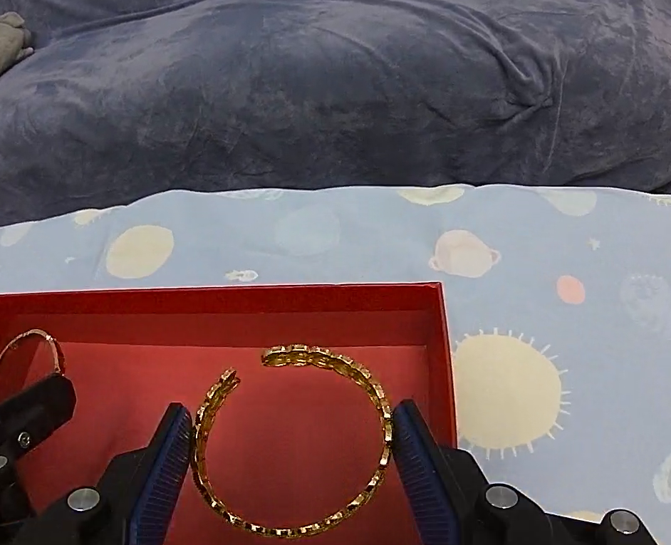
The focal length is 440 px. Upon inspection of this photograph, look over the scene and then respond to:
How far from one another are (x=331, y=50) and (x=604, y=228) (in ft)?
1.634

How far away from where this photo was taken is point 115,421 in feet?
0.645

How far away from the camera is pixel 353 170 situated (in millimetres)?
738

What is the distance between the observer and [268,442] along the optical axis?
0.187m

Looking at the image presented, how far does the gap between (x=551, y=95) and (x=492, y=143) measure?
0.135 m

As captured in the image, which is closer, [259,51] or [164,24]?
[259,51]

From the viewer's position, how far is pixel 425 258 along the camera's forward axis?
0.249 metres

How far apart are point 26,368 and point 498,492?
0.263 metres

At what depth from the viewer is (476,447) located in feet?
0.583

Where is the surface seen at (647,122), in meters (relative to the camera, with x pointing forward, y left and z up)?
(0.603, -0.556, 0.271)

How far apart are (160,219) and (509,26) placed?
0.632 meters

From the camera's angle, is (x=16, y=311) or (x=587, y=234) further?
(x=587, y=234)

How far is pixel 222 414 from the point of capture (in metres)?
0.197

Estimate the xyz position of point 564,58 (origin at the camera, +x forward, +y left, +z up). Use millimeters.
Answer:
(572, -368, 341)

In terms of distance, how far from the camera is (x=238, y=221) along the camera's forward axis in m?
0.283

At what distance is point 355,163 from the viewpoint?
72.4 cm

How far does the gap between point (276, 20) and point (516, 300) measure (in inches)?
25.09

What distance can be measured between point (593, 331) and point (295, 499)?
17.3 centimetres

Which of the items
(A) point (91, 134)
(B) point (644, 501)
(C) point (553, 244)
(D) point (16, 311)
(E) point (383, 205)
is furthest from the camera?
(A) point (91, 134)

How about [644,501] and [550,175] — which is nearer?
[644,501]

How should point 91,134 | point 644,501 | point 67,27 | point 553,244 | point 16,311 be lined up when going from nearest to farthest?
point 644,501 < point 16,311 < point 553,244 < point 91,134 < point 67,27

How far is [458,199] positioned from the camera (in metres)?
0.275

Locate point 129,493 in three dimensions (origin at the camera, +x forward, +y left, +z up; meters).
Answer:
(0.070, 0.039, -0.042)
